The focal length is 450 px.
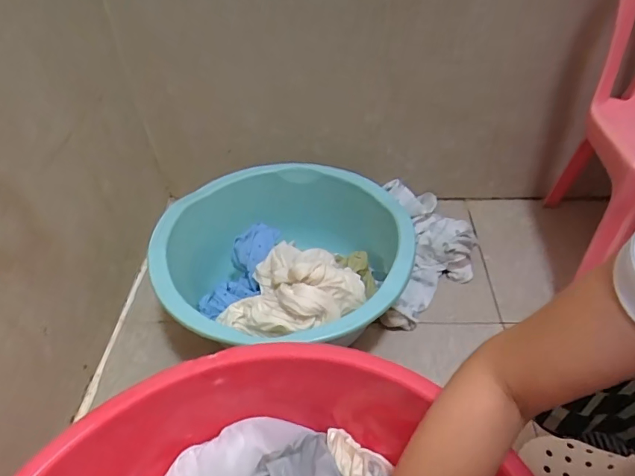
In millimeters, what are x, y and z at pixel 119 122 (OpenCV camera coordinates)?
(-328, -192, 768)

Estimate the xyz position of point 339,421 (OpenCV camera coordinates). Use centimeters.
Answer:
(2.8, 22.6, 55.4)

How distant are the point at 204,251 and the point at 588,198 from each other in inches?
31.51

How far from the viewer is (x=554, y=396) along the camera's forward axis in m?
0.315

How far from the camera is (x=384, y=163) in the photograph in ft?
2.963

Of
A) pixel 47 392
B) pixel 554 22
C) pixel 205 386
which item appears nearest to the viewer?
pixel 205 386

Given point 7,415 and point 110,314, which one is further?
point 110,314

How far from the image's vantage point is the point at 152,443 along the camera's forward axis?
1.598ft

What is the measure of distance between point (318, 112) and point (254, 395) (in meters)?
0.517

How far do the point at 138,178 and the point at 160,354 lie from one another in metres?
0.313

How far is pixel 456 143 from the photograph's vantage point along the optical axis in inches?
35.13

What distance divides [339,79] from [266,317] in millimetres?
424

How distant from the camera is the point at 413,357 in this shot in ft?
2.273

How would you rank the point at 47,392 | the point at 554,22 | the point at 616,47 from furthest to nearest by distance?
the point at 554,22 > the point at 616,47 > the point at 47,392

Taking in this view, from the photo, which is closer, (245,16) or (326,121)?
(245,16)

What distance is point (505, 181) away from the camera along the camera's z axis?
0.960m

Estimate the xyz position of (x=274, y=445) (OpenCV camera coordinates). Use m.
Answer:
(-0.050, 0.247, 0.539)

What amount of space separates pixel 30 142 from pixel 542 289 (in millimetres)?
807

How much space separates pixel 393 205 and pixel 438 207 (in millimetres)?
275

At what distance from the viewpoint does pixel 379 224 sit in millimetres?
763

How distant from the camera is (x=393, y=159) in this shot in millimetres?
895

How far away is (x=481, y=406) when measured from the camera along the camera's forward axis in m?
0.337
